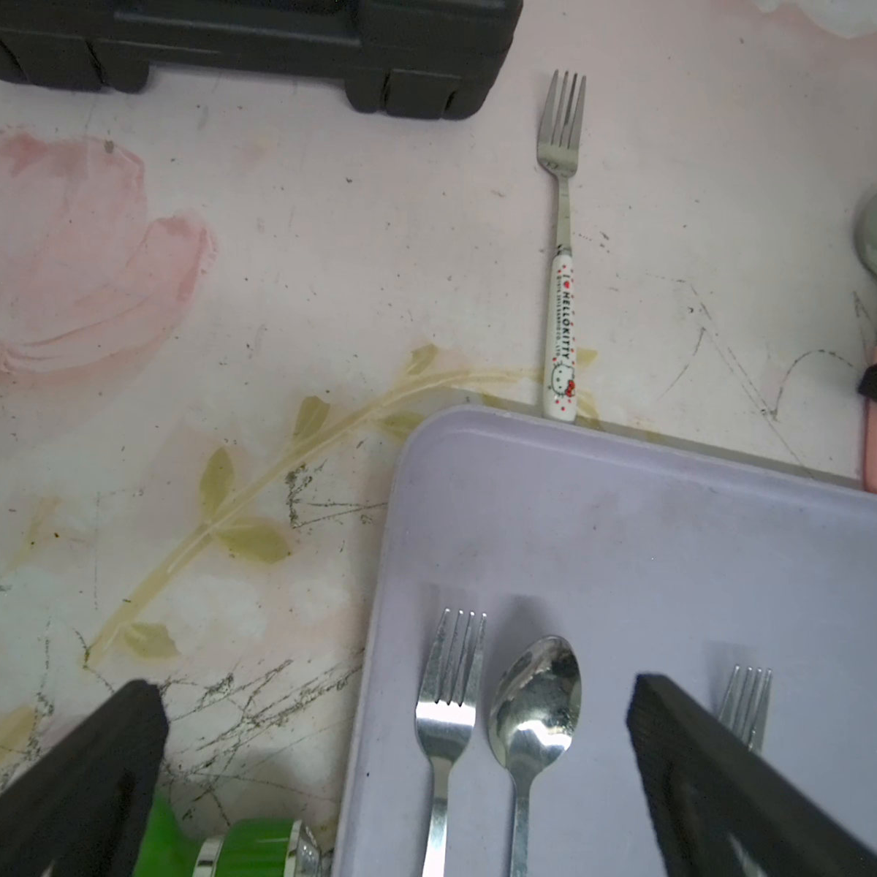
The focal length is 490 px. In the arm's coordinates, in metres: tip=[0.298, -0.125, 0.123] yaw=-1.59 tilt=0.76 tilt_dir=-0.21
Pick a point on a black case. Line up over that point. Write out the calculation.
Black case: pixel (413, 56)
Going straight down, the gripper lands at: (350, 640)
Gap right in the picture ≈ 0.018 m
Gap up in the picture ≈ 0.228 m
Picture right, in the arm's axes = (cos(yaw), sin(yaw)) = (cos(-1.59), sin(-1.59)) = (-0.019, -1.000)
Picture up, in the arm's axes = (-sin(yaw), cos(yaw)) = (1.000, -0.019)
Move = gap right * picture right + gap up * picture up = 0.018 * (-0.019, -1.000) + 0.228 * (1.000, -0.019) = (0.228, -0.022) m
Goal = tip + move = (0.298, -0.125) + (0.228, -0.022) = (0.526, -0.147) m
Length of the move = sqrt(0.228^2 + (-0.022)^2) = 0.229 m
Lined up to begin with (within 0.02 m)? 0.229 >= 0.02, so no
